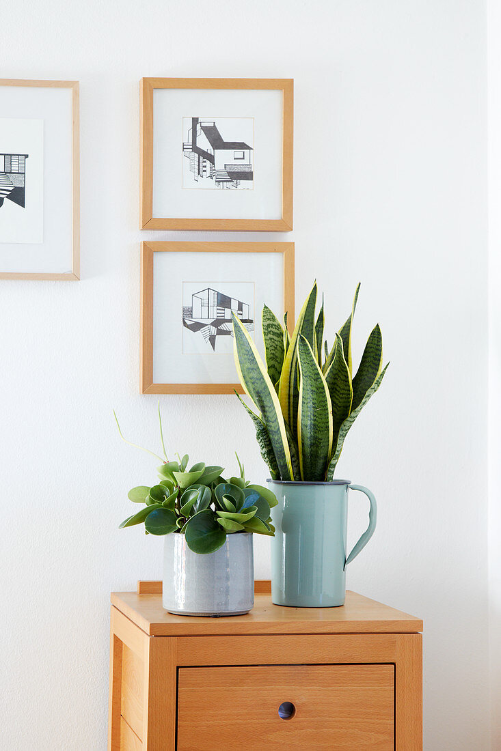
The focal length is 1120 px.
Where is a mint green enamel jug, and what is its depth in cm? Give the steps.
Pixel: (313, 541)
Edge pixels: (304, 606), (322, 483)
Apparent span = sqrt((322 - 304)^2 + (606 - 483)^2) = 124 px
Physical span: about 19.8 cm
Depth = focal length * physical span / apparent span = 1120 * 19.8 / 124 = 178.8 cm
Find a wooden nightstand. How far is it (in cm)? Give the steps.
Pixel: (262, 676)
Edge pixels: (111, 676), (420, 681)
Apparent span = sqrt((420 - 111)^2 + (681 - 676)^2) = 309 px
Physical span: about 45.0 cm
Depth = focal length * physical span / apparent span = 1120 * 45.0 / 309 = 163.1 cm
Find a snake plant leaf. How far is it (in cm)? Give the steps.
Pixel: (261, 394)
Edge pixels: (232, 315), (291, 478)
Apparent span = sqrt((291 - 232)^2 + (478 - 315)^2) = 173 px
Physical span: about 28.4 cm
Depth = focal length * physical span / apparent span = 1120 * 28.4 / 173 = 183.9 cm
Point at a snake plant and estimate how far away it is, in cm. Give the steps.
Pixel: (305, 390)
Edge pixels: (299, 480), (314, 283)
Apparent span = sqrt((314 - 299)^2 + (480 - 283)^2) = 198 px
Physical span: about 32.3 cm
Depth = focal length * physical span / apparent span = 1120 * 32.3 / 198 = 182.7 cm
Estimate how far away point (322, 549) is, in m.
1.779
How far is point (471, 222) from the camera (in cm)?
212.7
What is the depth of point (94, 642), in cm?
200.3
